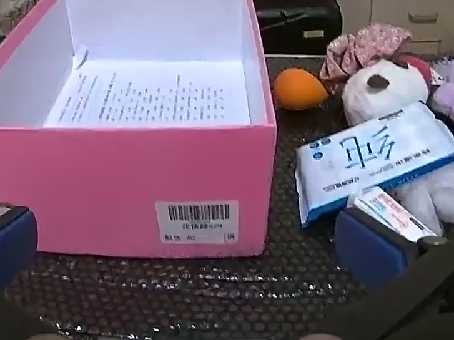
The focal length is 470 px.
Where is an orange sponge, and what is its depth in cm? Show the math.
Location: (298, 89)
Edge pixels: (283, 70), (309, 108)
Span in pixels = √((309 − 283)² + (108 − 70)²) = 46 px
True span ≈ 4.4 cm
Distance = focal length × true span ÷ span in pixels = 470 × 4.4 ÷ 46 = 45.0 cm
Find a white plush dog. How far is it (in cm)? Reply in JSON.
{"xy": [385, 86], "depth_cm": 36.4}
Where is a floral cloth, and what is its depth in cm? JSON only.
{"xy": [363, 45], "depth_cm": 41.8}
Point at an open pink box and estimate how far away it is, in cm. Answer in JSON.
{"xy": [107, 179], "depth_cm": 26.9}
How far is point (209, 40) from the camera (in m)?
0.521
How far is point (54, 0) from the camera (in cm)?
47.4
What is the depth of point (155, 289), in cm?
28.4
